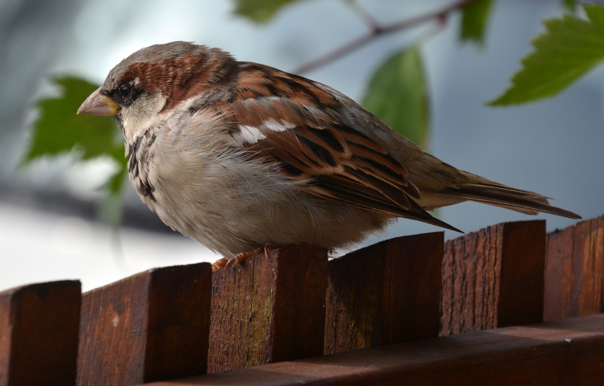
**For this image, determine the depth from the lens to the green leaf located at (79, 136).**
10.4 inches

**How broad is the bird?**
2.3 inches

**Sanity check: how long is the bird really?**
6.0 inches

